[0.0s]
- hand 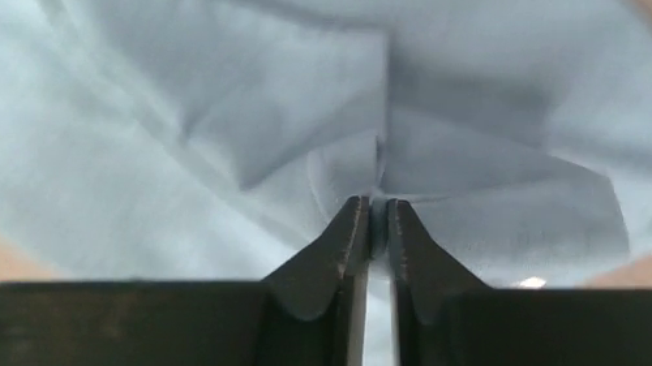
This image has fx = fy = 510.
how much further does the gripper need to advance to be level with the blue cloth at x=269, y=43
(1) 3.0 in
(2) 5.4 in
1
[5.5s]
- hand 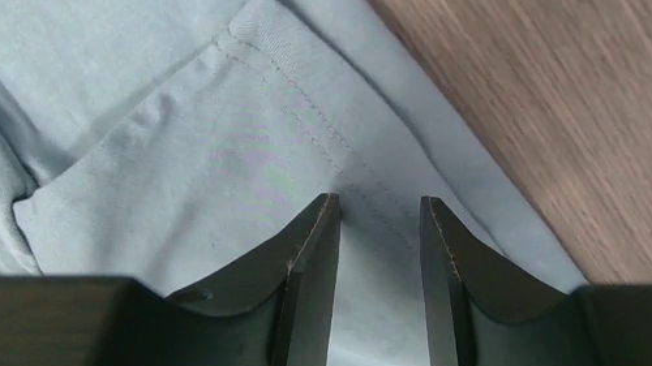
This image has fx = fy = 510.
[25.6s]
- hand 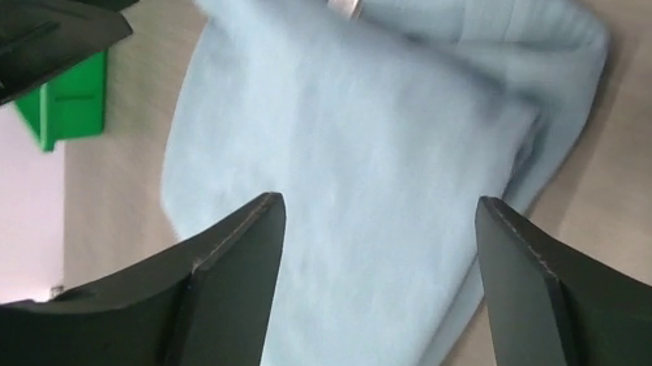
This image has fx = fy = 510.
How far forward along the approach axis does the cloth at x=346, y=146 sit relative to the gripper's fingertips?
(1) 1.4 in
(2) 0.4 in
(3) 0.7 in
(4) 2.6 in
4
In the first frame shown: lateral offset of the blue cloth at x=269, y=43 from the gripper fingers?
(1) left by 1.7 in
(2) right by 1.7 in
1
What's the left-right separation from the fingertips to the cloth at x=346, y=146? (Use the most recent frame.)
left by 0.6 in
